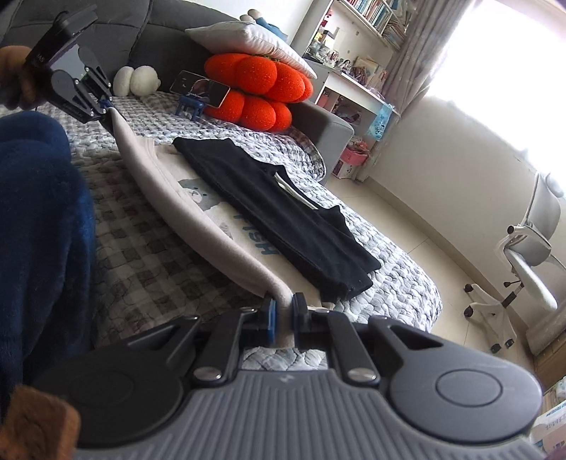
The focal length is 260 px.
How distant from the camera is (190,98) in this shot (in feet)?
2.027

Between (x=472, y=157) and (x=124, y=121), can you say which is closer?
(x=124, y=121)

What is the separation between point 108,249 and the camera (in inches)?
8.73

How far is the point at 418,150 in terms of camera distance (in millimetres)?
1943

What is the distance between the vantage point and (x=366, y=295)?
0.331 m

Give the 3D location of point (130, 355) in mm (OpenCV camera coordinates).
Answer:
(-41, 32, 56)

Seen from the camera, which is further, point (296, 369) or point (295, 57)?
point (295, 57)

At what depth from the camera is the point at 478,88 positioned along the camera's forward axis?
57.44 inches

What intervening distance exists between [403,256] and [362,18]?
5.906 feet

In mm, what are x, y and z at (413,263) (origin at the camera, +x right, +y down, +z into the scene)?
(258, 57, 479)

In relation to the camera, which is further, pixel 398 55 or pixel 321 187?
pixel 398 55

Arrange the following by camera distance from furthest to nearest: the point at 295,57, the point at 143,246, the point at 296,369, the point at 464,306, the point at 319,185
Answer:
1. the point at 464,306
2. the point at 295,57
3. the point at 319,185
4. the point at 143,246
5. the point at 296,369

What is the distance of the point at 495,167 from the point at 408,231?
930 mm

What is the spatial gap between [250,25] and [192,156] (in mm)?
526

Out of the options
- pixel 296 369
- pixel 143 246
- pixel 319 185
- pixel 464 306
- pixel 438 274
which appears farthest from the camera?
pixel 438 274

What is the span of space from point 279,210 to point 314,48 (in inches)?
58.30

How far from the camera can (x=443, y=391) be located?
0.143ft

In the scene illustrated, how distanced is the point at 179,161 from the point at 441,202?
210.7cm

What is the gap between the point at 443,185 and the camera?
73.00 inches

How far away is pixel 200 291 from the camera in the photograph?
0.235m

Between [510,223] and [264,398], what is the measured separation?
7.509ft

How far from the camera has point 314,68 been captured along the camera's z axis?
1.281 metres

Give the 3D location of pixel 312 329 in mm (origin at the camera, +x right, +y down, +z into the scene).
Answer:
(10, 35, 91)
